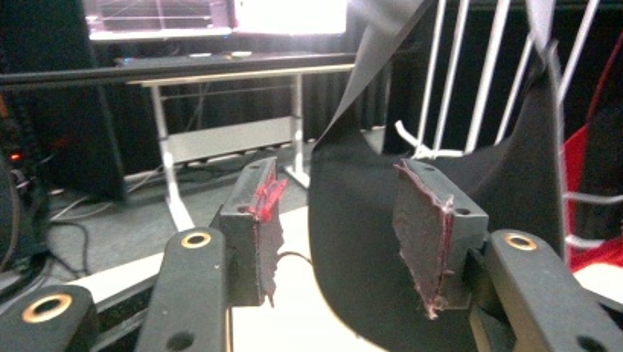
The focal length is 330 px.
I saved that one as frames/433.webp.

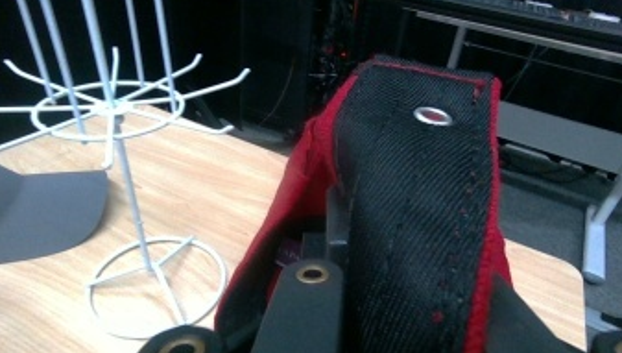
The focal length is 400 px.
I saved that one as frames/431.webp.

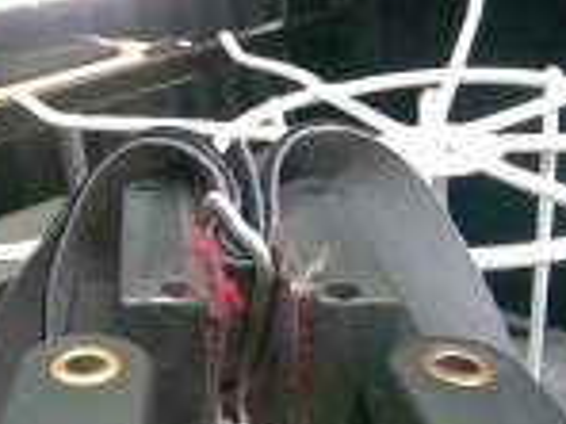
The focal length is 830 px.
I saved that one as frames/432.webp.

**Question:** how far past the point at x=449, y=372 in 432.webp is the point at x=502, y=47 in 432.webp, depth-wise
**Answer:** 1.5 m

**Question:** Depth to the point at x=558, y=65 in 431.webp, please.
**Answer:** 1.8 m

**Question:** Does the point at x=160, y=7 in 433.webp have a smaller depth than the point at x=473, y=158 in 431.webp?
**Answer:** nope

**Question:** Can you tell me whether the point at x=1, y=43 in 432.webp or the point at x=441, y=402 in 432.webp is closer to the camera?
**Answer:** the point at x=441, y=402 in 432.webp

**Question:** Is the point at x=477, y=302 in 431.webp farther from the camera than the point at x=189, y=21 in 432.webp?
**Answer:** nope

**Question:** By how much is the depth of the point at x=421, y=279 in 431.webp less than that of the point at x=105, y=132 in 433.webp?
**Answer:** 1.3 m

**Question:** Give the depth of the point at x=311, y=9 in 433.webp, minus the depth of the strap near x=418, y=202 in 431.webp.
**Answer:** 1.6 m

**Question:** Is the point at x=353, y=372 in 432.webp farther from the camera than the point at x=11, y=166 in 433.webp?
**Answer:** nope

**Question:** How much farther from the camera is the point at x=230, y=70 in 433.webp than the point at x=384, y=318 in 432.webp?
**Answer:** 1.0 m

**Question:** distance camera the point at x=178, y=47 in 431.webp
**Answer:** 1.6 m

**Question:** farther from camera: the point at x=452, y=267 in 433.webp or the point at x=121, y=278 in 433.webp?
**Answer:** the point at x=121, y=278 in 433.webp

